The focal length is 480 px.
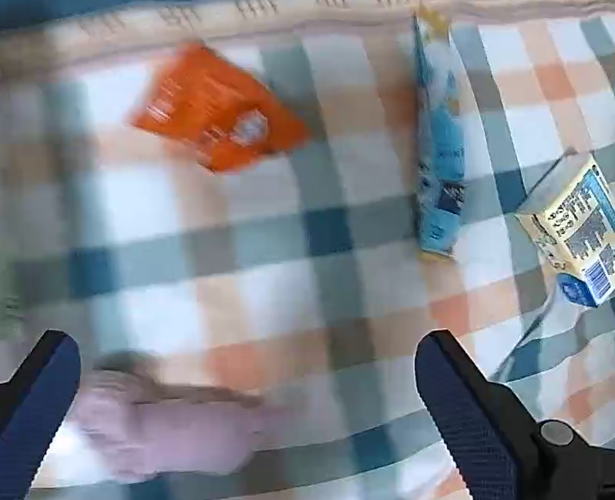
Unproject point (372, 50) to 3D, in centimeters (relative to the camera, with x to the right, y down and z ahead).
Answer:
(4.8, -13.7, 30.7)

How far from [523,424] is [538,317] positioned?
0.926ft

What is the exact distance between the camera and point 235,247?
283 millimetres

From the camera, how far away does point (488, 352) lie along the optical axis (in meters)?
0.319

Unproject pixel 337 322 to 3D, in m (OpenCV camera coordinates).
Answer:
(0.019, 0.046, 0.297)

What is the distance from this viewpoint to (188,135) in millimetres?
252

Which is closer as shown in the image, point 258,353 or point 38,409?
point 38,409

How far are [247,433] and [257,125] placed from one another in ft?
0.575

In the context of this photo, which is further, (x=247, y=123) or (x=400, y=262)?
(x=400, y=262)

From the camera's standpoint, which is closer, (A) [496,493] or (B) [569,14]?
(A) [496,493]

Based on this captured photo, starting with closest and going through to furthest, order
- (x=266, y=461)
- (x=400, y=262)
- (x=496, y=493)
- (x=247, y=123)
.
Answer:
(x=496, y=493) < (x=247, y=123) < (x=266, y=461) < (x=400, y=262)

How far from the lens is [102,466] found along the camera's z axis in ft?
0.824

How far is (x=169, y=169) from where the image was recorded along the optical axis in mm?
276

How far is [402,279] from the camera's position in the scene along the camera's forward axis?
307mm

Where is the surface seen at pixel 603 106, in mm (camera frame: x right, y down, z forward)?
(256, -112, 331)

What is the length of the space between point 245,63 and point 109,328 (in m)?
0.188

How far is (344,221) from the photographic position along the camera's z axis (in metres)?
0.300

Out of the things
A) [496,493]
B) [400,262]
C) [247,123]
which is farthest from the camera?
[400,262]

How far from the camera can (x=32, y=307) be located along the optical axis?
9.87 inches

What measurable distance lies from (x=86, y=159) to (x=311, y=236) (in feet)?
0.487

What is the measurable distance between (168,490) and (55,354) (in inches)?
8.40

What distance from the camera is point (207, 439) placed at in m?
0.243

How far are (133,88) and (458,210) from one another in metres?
0.223
